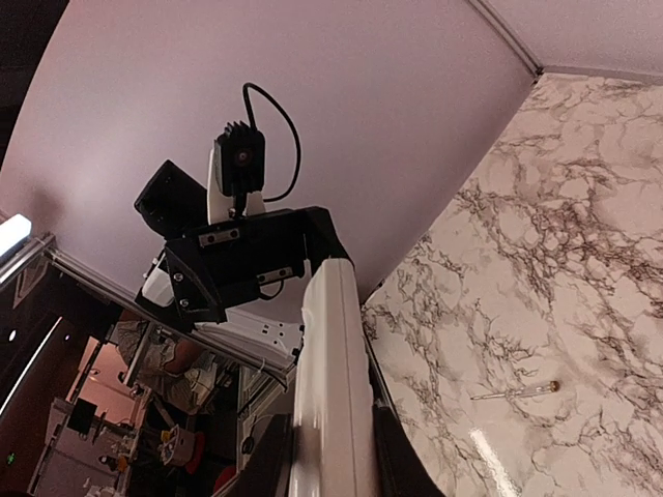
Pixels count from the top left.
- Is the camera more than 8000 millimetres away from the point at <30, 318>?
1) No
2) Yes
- 1)
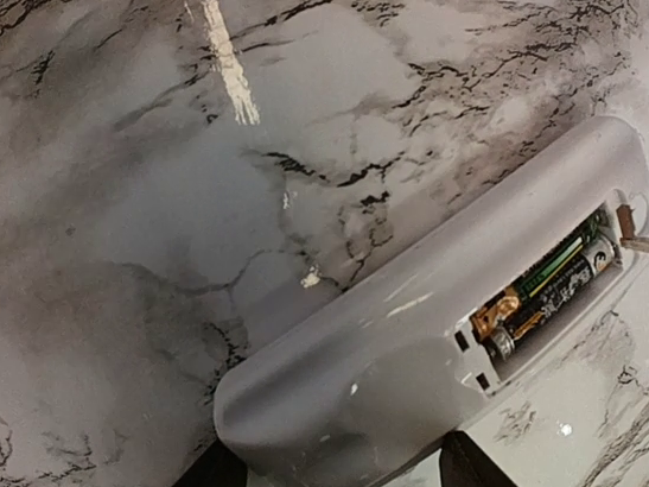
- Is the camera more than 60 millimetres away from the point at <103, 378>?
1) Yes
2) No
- 1)
